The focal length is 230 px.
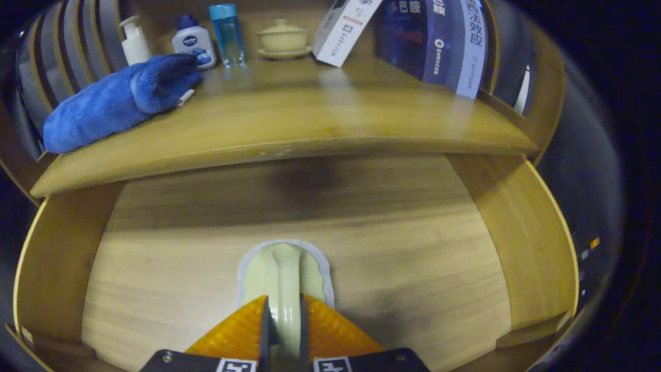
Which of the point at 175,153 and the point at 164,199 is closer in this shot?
the point at 175,153

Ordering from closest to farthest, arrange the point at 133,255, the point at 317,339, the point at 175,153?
the point at 317,339 < the point at 175,153 < the point at 133,255

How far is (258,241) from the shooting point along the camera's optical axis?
20.5 centimetres

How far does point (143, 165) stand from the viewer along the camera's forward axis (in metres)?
0.113

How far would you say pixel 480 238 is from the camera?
22.0cm

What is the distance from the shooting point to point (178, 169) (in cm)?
12.1

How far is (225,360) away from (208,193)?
0.759ft

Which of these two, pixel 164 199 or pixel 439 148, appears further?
pixel 164 199

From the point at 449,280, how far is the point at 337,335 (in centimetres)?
14.9

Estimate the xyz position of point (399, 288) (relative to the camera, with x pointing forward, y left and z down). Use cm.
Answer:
(17.8, -6.4, 9.9)

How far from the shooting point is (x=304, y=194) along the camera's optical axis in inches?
9.88

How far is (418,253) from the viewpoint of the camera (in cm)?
20.5

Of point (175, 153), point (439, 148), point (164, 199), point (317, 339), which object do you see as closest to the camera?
point (317, 339)

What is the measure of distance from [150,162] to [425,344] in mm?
264

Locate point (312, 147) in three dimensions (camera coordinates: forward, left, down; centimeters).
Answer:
(13.2, 1.0, -2.6)

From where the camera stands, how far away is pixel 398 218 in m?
0.235

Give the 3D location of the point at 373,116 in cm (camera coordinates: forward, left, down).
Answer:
(15.9, -3.2, -5.7)

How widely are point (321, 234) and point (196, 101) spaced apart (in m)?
0.191

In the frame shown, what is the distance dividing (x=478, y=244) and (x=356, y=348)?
209 mm

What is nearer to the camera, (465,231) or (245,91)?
(245,91)

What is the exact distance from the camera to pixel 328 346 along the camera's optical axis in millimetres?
76

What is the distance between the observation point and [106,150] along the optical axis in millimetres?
127

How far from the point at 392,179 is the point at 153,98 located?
0.893ft
